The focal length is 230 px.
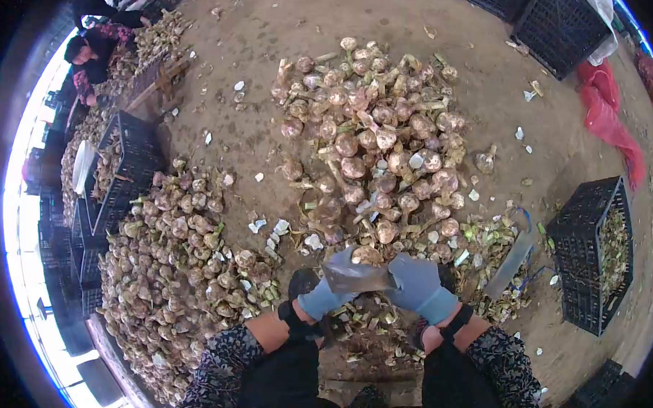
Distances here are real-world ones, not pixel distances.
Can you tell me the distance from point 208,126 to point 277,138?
0.974 feet

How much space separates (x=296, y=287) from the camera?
0.543m

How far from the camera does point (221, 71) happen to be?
700 millimetres

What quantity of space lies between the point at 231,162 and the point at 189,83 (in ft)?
1.682

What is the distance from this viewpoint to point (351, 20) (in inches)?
24.41

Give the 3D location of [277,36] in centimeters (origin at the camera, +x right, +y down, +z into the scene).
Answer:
(-19.9, -62.5, 65.6)

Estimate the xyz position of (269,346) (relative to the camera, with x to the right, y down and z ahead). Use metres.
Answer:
(-0.093, 0.221, 0.290)

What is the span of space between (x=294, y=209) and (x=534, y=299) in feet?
2.763

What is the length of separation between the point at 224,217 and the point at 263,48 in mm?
617

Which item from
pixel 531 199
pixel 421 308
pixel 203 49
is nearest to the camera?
pixel 421 308

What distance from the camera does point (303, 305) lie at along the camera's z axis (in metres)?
0.320

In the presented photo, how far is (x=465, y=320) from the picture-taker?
282 mm

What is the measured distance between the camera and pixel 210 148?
26.32 inches

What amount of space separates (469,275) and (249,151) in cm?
72.7

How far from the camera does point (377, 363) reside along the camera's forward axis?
529 millimetres

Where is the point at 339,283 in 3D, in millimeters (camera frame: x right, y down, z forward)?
(17, 107, 289)

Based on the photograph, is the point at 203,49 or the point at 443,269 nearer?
the point at 443,269

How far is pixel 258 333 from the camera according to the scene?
288mm

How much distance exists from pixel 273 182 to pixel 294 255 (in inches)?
8.22

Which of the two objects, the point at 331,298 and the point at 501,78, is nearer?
the point at 331,298

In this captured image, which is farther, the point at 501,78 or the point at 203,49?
the point at 203,49

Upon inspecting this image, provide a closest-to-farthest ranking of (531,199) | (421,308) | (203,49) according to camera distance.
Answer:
1. (421,308)
2. (531,199)
3. (203,49)

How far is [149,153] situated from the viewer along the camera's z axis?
2.233 ft
